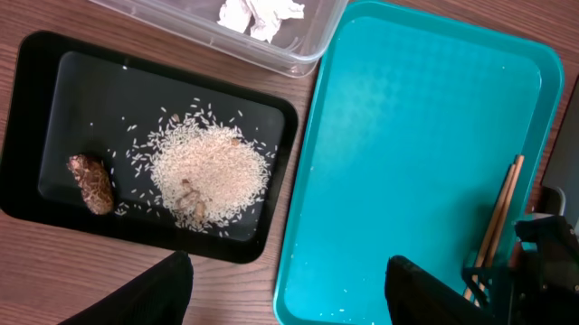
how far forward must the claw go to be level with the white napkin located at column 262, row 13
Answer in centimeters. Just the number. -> 25.8
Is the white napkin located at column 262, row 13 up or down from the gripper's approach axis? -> up
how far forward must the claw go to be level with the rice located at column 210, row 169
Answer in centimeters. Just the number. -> 22.9
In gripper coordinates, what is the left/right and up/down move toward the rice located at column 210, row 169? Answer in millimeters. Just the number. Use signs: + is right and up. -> [-92, -82]
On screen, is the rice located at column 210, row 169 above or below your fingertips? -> above
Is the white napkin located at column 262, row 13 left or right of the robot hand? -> left
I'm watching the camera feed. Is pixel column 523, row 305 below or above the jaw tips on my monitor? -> below
